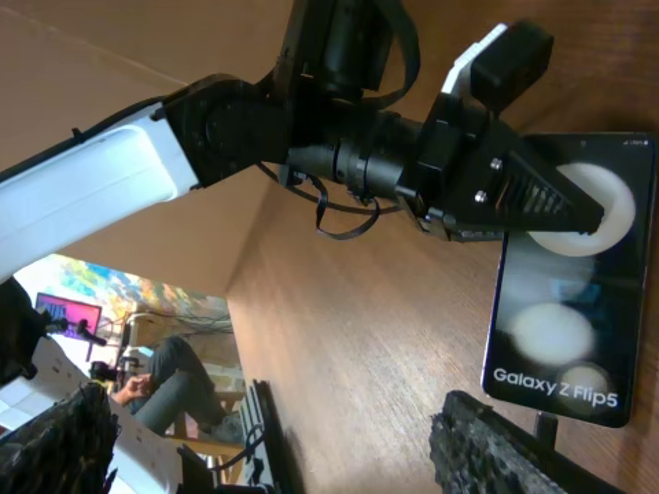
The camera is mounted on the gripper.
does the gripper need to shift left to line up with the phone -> No.
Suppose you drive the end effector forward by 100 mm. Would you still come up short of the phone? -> Yes.
